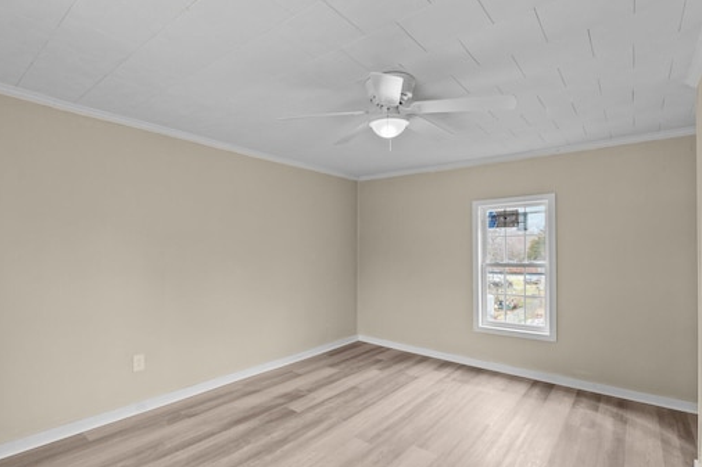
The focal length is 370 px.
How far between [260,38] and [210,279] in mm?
2407

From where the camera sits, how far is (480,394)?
142 inches

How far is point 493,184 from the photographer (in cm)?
443

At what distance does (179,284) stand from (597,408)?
13.0 ft

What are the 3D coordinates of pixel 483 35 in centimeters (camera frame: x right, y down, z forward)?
(64, -96, 191)

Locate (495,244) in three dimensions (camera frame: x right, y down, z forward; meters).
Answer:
(1.70, 0.15, 4.48)

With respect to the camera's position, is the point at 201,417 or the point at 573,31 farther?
the point at 201,417

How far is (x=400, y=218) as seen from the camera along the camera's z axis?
510 centimetres

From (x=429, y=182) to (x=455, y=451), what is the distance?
3213mm

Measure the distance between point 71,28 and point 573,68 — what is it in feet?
8.82

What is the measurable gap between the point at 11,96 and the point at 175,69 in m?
1.26

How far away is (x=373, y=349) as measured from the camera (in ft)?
16.4

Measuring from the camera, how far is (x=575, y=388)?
3815 mm

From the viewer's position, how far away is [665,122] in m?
3.31

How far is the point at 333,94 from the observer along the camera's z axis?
255 cm

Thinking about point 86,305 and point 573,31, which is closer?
point 573,31

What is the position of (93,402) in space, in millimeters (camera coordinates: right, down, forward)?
(-2039, 1343, 2678)

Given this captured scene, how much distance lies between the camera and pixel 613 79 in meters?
2.48

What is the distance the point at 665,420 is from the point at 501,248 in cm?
208

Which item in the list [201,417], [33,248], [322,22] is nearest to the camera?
[322,22]

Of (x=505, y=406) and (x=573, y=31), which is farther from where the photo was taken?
(x=505, y=406)

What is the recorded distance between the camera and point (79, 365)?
262 centimetres

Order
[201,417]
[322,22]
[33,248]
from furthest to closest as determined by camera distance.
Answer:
[201,417] > [33,248] > [322,22]
